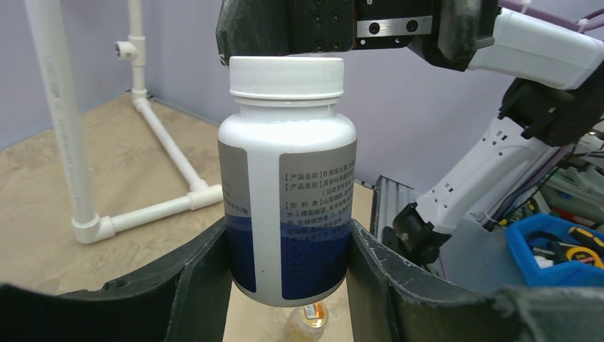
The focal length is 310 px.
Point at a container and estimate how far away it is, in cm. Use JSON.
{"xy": [571, 273], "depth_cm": 60.9}
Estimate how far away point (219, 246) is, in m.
0.112
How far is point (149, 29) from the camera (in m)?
0.781
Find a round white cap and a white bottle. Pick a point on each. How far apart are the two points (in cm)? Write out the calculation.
Round white cap: at (267, 78), depth ≈ 8.8 cm
White bottle: at (285, 140), depth ≈ 9.2 cm
Gap across the image ≈ 1.8 cm
Depth gap = 9.2 - 8.8 = 0.4 cm
Total distance = sqrt(gap across the image^2 + depth gap^2) = sqrt(1.8^2 + 0.4^2) = 1.8 cm
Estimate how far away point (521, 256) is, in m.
0.687
